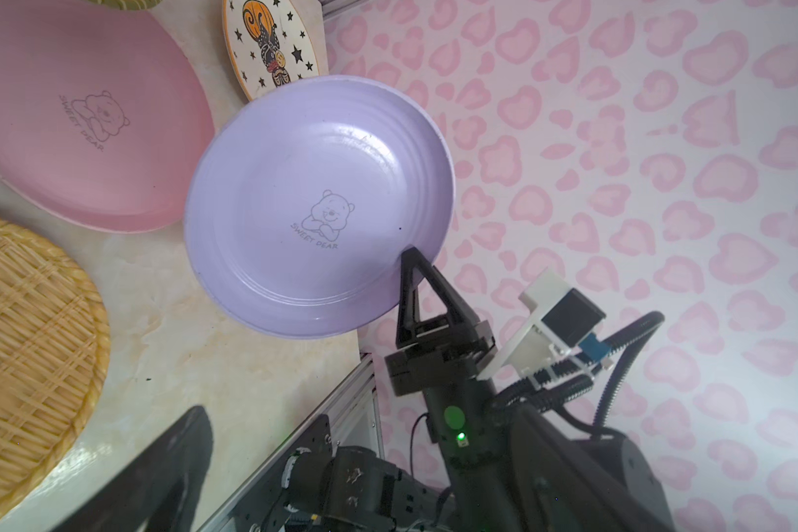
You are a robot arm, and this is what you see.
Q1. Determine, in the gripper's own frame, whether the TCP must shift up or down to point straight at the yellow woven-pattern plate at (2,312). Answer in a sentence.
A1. In the gripper's frame, pointing straight at the yellow woven-pattern plate at (2,312) requires the gripper to move down.

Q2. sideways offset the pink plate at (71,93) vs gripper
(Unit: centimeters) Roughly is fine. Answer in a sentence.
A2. I need to move sideways to line up with the pink plate at (71,93), and the move is 23cm to the left.

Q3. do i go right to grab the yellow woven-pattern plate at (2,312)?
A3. no

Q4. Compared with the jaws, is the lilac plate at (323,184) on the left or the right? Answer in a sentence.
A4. To center on the lilac plate at (323,184), the arm must translate left.

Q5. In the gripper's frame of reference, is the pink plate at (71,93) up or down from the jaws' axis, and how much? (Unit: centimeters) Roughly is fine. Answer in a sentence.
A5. The up/down move of the end effector in its own frame that lines it up with the pink plate at (71,93) is 7cm up.

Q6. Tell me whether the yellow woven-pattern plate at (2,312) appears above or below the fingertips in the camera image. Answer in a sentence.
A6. In the camera image, the yellow woven-pattern plate at (2,312) is above the fingertips.

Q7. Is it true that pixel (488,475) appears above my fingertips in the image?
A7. No.

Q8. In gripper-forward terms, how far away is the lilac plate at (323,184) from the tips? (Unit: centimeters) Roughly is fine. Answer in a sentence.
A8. The remaining forward travel before the fingers are even with the lilac plate at (323,184) is 17cm.

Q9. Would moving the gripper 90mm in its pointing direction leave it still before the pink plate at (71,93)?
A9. yes

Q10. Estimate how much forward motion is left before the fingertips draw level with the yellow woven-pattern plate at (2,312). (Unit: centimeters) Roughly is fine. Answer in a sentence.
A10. Along where the gripper points, the separation between its tips and the yellow woven-pattern plate at (2,312) is 11cm.

